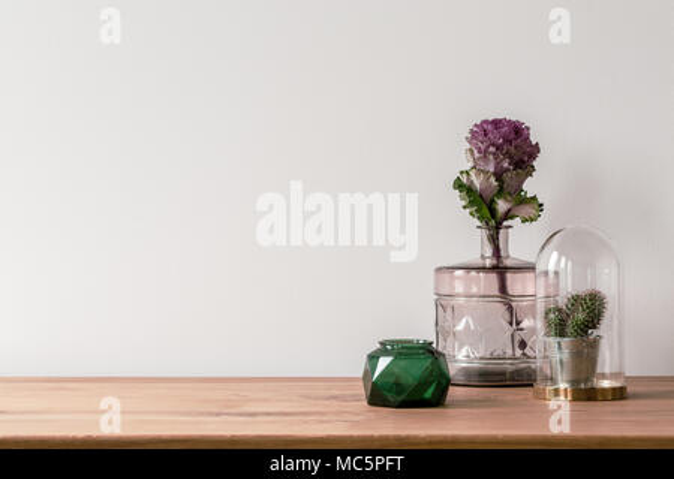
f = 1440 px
Input: What's the real length of the pink glass vase, longest dimension (meters)?
Output: about 0.20 meters
Input: To pick up the cactus pot, how wide is it across (meters)?
Output: about 0.07 meters
Input: Could a parallel gripper set to 0.3 meters close around the pink glass vase? True or false?
Output: true
Input: the faceted green votive holder how wide
I need it in meters.
Output: about 0.10 meters
Input: What's the grasp width for the glass dome cloche (meters)?
Output: about 0.10 meters
